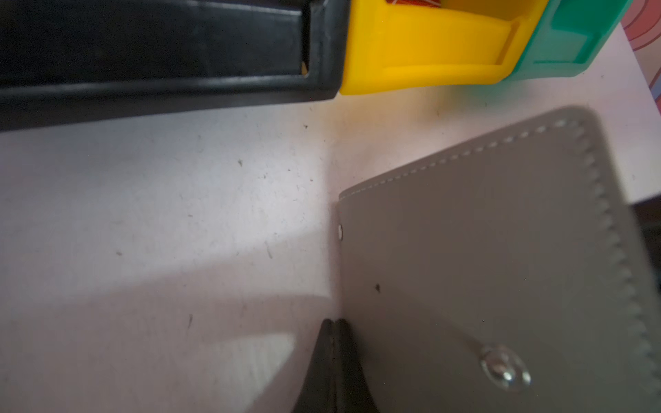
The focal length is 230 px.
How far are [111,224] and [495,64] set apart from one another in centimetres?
19.4

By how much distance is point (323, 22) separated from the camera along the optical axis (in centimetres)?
7.2

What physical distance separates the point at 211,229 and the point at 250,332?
0.129 feet

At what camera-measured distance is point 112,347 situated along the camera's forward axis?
7.3 centimetres

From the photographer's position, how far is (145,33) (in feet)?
0.190

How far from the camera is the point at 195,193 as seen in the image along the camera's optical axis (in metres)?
0.090

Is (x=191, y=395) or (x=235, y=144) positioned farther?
(x=235, y=144)

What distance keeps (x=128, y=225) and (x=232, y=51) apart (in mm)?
65

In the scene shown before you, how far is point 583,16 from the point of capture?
16.6cm

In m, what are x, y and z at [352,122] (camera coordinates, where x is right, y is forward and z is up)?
(0.011, 0.126, 0.041)

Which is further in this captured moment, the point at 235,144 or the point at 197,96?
the point at 235,144

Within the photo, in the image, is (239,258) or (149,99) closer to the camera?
(149,99)

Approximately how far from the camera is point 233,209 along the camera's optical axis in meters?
0.094

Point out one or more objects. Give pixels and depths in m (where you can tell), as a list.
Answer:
- card holder [483, 250]
- table [143, 214]: 0.082 m

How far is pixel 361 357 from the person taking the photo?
0.279 ft

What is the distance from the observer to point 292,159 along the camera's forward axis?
108mm

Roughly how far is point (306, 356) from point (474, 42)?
157 mm

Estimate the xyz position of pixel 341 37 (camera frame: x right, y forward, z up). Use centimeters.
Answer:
(0.3, 7.7, 5.2)
